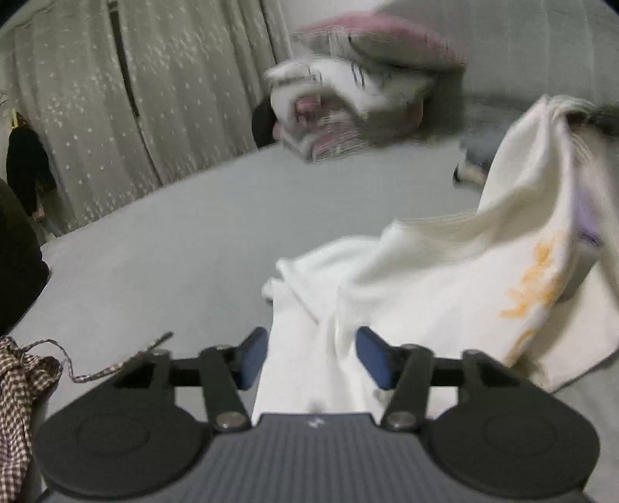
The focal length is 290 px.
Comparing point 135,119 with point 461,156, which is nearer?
point 461,156

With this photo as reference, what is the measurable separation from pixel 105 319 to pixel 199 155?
2017 millimetres

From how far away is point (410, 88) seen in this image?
0.780 m

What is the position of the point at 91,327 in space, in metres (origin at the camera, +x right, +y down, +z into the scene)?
(-0.373, 0.096, 0.368)

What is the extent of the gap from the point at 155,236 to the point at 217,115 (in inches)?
69.94

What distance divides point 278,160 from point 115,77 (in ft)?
6.008

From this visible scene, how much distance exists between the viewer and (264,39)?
1797 millimetres

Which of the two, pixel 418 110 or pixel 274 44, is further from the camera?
pixel 274 44

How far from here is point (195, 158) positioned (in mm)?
2034

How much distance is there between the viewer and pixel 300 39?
0.927m

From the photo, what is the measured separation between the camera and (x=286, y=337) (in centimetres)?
27.2

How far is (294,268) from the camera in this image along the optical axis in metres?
0.362

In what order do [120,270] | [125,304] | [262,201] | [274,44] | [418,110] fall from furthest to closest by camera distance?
1. [274,44]
2. [418,110]
3. [262,201]
4. [120,270]
5. [125,304]

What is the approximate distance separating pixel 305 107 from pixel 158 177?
5.481ft

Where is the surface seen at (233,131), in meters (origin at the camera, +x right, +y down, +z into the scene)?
(-0.661, -1.102, 2.064)

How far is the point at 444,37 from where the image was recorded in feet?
2.350

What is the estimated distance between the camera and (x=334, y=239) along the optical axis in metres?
0.436

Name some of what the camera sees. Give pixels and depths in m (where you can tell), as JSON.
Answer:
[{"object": "grey bed", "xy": [174, 252], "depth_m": 0.531}, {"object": "white shirt", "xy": [445, 279]}, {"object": "checked garment", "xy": [16, 387]}]
